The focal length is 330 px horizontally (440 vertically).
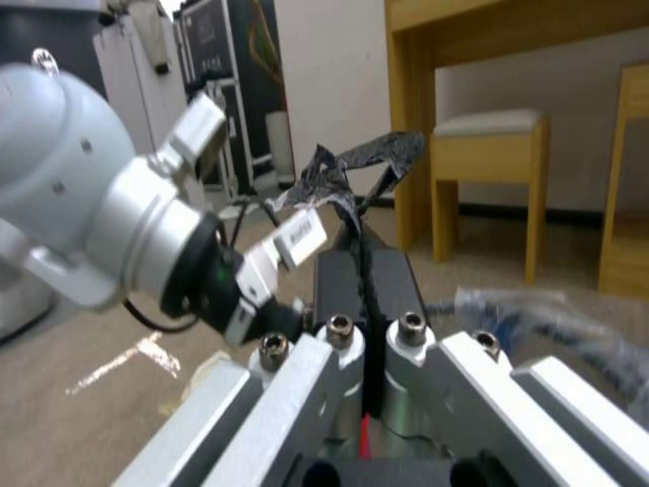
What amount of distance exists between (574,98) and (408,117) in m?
0.69

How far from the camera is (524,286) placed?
1110 mm

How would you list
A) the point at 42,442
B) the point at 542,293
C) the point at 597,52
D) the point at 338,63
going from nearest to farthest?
the point at 42,442, the point at 542,293, the point at 597,52, the point at 338,63

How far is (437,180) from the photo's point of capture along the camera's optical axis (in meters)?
1.25

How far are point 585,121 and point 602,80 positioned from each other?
12.1 centimetres

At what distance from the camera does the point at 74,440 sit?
2.670 feet

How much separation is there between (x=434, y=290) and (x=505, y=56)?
876 mm

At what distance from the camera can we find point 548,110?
140.1cm

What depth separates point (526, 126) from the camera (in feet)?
3.36

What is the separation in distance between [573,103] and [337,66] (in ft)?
4.08

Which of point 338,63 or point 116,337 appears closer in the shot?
point 116,337

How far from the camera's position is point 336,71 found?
6.793 feet

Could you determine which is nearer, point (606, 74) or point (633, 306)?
point (633, 306)

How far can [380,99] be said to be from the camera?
6.333ft

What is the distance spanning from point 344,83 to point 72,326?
169.2 centimetres

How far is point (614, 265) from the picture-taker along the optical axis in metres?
0.98

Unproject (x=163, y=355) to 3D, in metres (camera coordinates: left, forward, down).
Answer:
(0.515, 1.050, 0.267)

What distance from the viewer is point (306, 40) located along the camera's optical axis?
2.15m

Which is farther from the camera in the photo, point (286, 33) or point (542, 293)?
point (286, 33)

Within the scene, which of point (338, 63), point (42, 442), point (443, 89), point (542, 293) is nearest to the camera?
point (42, 442)

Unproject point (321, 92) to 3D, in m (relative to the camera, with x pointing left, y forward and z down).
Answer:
(0.024, 2.185, -0.754)

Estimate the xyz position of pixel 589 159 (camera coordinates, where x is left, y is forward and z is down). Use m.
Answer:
(-1.092, 1.352, -0.260)

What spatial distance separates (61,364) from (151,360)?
365 mm
